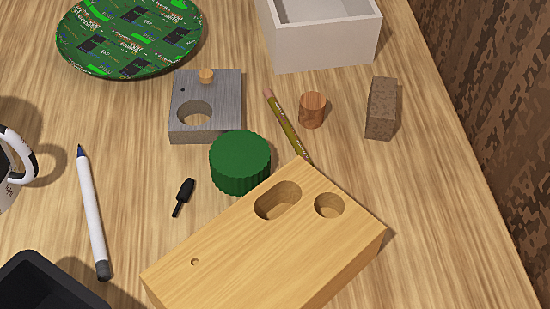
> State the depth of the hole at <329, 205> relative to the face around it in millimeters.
Approximately 22 mm
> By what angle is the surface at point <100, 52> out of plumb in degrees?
Approximately 90 degrees
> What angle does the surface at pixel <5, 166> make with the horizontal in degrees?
Approximately 86 degrees
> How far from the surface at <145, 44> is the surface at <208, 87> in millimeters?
Approximately 118 mm
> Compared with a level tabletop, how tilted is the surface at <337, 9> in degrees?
Approximately 0 degrees
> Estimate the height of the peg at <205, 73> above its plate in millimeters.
Approximately 7 mm
